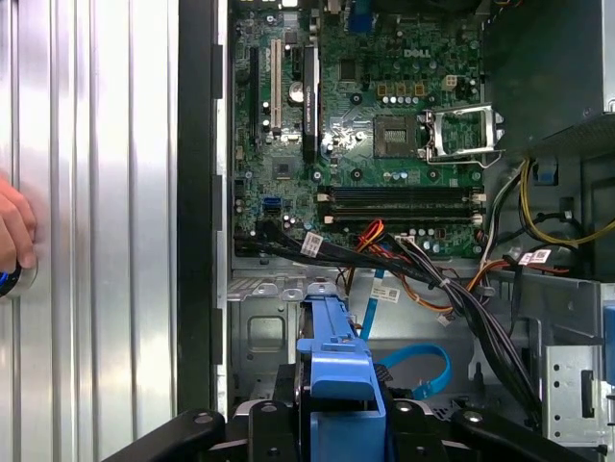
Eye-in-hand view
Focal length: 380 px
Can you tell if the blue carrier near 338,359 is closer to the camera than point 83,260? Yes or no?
Yes.
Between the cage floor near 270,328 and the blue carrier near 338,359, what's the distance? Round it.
0.27 meters.
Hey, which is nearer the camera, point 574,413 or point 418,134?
Point 574,413.
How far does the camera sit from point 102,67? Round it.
0.39 meters.
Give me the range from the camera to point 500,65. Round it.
0.36 meters.
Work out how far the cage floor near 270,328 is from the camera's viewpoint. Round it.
0.38 meters.
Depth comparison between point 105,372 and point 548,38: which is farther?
Point 105,372.
